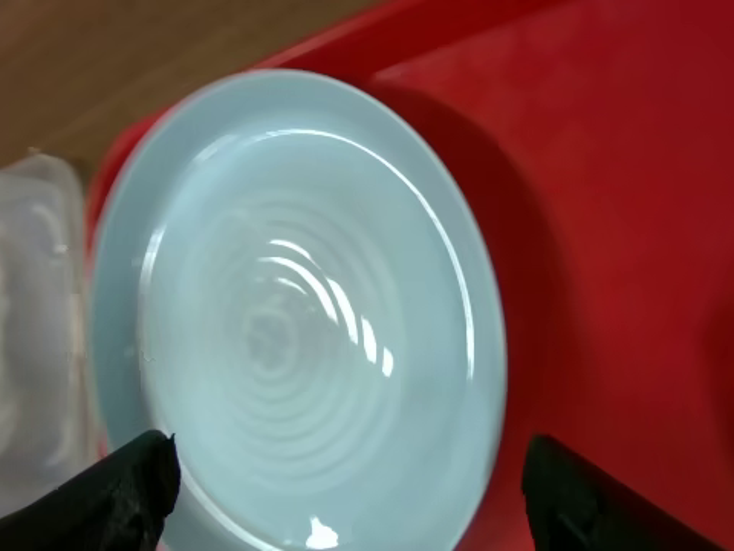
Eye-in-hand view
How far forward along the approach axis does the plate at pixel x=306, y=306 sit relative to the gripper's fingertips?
9 centimeters.
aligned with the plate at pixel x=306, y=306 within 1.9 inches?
Yes.
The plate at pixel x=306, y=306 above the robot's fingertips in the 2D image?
Yes.
